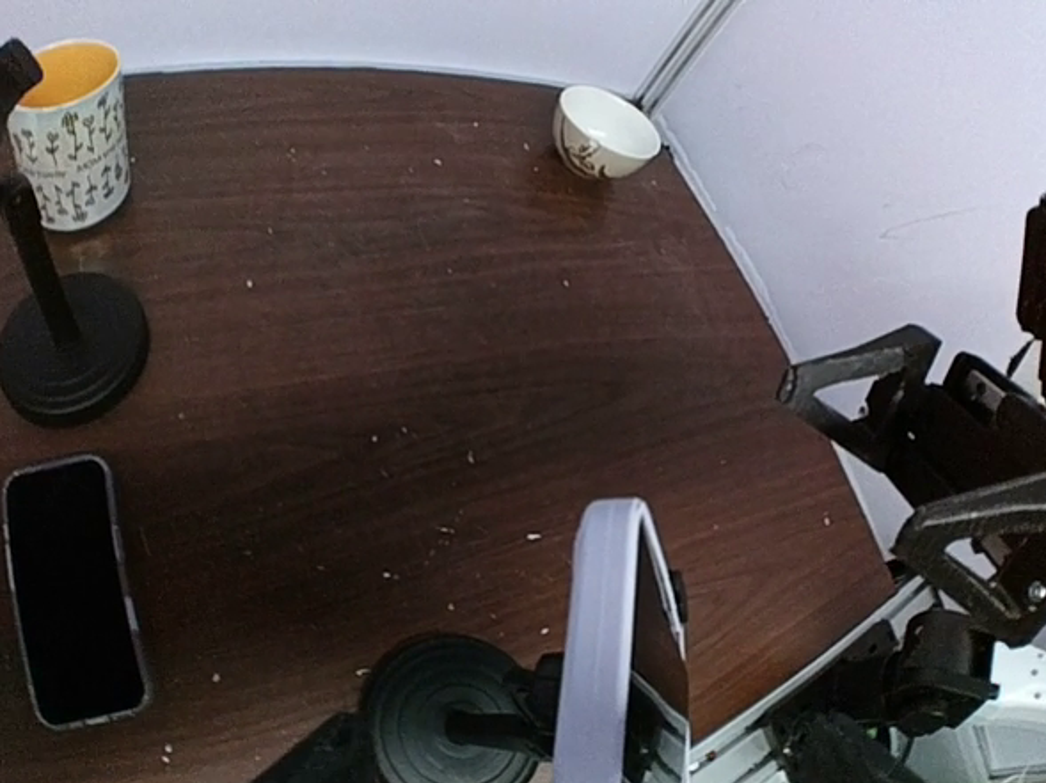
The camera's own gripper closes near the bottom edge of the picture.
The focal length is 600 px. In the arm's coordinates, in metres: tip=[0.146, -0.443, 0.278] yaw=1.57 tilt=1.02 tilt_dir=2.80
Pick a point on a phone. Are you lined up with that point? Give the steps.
Phone: pixel (77, 622)
Spot straight below the gripper: (590, 754)
Error right in the image ≈ -0.174 m
Error up in the image ≈ 0.028 m
Image right, in the arm's axes = (cos(yaw), sin(yaw)) = (cos(1.57), sin(1.57)) = (0.001, 1.000)
Image up, in the arm's axes = (-sin(yaw), cos(yaw)) = (-1.000, 0.001)
Move = error right × image right + error up × image up = -0.174 × (0.001, 1.000) + 0.028 × (-1.000, 0.001) = (-0.028, -0.174) m
New position = tip + move = (0.146, -0.443) + (-0.028, -0.174) = (0.118, -0.617) m
Length of the move = √((-0.028)² + (-0.174)²) = 0.176 m
Lined up (within 0.02 m)? 0.176 ≥ 0.02, so no
